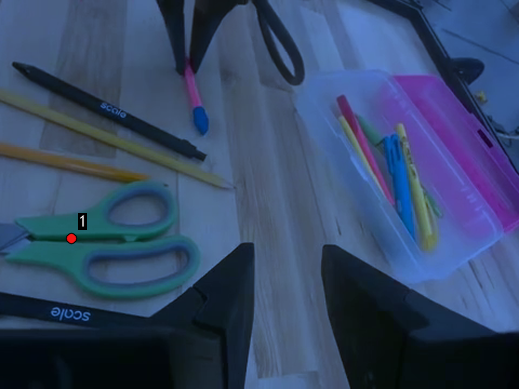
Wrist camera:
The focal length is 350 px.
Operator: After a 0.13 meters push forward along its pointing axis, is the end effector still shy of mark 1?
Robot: No.
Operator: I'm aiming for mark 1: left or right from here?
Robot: Left.
